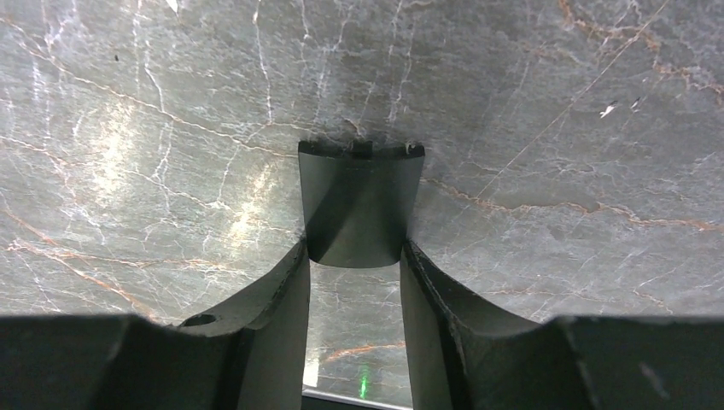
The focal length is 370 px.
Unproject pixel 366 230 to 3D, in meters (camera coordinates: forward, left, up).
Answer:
(0.130, -0.002, -0.008)

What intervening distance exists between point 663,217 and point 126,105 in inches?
7.35

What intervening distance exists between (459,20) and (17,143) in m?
0.134

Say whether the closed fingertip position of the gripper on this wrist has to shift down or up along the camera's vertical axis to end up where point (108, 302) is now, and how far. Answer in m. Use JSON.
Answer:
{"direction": "down", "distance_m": 0.031}

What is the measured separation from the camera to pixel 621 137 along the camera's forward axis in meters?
0.112

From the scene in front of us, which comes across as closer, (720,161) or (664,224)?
(720,161)

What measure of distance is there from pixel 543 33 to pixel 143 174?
12.5 centimetres

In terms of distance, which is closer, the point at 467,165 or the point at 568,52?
the point at 568,52

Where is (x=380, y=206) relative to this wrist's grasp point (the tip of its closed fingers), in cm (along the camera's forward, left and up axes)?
(-2.7, -0.8, 1.7)

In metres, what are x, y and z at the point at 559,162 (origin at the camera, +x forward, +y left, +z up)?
(0.119, -0.065, 0.014)

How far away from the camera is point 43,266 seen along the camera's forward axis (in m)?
0.159

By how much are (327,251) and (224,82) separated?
7.0 cm

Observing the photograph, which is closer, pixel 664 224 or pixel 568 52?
pixel 568 52

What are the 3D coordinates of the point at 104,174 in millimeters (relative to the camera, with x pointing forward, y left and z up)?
(122, 85, 10)

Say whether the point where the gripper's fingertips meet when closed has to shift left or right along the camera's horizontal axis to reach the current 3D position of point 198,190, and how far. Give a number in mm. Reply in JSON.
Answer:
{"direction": "left", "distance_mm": 54}

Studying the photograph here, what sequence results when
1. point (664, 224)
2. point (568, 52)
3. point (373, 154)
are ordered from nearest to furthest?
point (568, 52), point (373, 154), point (664, 224)

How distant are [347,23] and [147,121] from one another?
0.065 m

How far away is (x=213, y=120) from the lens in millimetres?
107

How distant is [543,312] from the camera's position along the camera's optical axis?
191 mm

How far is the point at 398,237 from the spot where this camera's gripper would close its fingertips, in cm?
2.0

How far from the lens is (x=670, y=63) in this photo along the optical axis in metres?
0.095

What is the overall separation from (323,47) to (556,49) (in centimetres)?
5.9

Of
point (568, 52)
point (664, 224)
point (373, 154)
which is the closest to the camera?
point (568, 52)

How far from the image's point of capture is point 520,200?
5.17 inches

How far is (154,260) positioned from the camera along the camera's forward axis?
0.157 meters

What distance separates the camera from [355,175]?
0.113m

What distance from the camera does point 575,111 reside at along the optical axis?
0.345 ft
